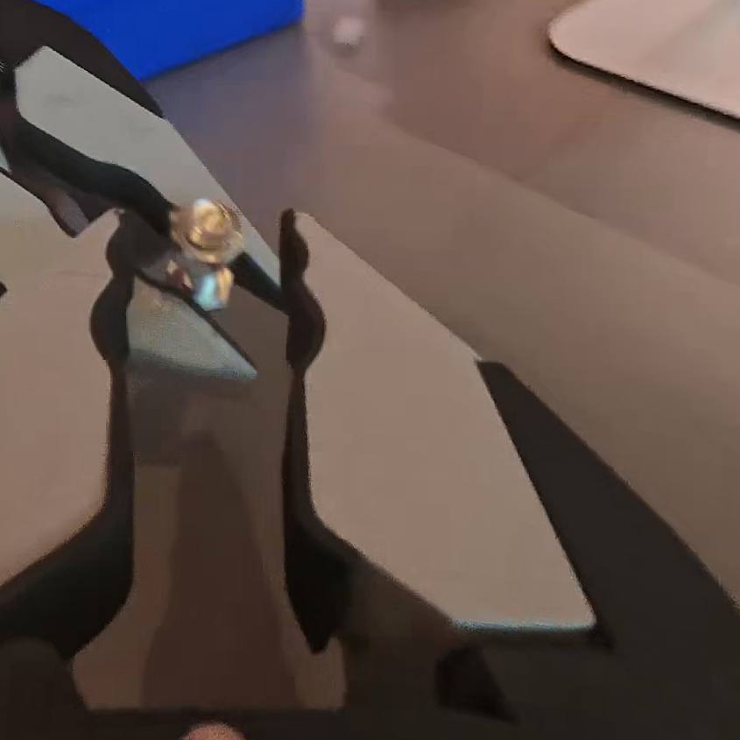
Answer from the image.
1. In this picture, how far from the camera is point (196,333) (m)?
0.168 m
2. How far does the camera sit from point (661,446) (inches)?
8.6 in
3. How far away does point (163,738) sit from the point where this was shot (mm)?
53 mm
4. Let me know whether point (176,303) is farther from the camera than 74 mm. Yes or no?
yes
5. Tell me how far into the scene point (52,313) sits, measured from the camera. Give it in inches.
3.7 in
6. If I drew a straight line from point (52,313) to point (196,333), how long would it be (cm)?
7.5 cm
